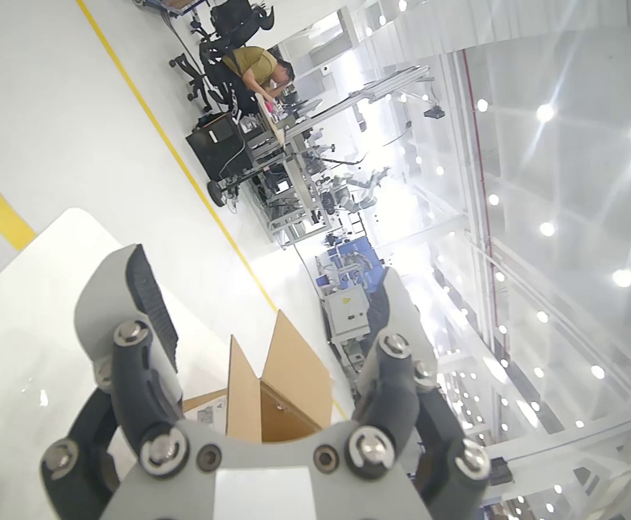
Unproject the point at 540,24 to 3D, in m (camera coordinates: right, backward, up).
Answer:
(2.387, -2.983, 2.479)

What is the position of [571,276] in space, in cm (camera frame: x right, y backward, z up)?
(433.4, -509.3, -27.6)

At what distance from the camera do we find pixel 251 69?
9.477ft

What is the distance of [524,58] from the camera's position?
13.448ft

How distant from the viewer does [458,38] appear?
4.271 meters

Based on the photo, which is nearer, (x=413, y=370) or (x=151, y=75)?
(x=413, y=370)

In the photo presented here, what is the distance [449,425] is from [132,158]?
213.4 cm

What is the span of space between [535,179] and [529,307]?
2.767 m

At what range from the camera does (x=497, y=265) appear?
665.4 centimetres

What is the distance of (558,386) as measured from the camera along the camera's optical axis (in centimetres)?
610.8

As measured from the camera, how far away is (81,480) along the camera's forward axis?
0.204 feet

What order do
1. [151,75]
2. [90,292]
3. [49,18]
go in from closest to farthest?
[90,292]
[49,18]
[151,75]

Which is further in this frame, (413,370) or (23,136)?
(23,136)

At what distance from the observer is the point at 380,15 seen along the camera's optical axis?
618.5 centimetres

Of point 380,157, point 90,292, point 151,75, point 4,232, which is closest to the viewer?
point 90,292

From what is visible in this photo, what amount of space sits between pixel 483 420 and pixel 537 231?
16.686 feet

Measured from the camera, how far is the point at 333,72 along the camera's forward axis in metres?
6.489

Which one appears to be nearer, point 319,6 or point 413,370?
point 413,370

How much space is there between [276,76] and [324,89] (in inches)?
158.89

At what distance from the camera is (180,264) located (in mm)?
1800

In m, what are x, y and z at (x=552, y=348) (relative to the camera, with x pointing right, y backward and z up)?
(4.762, -6.002, -1.785)

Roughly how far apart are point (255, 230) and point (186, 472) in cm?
382.9
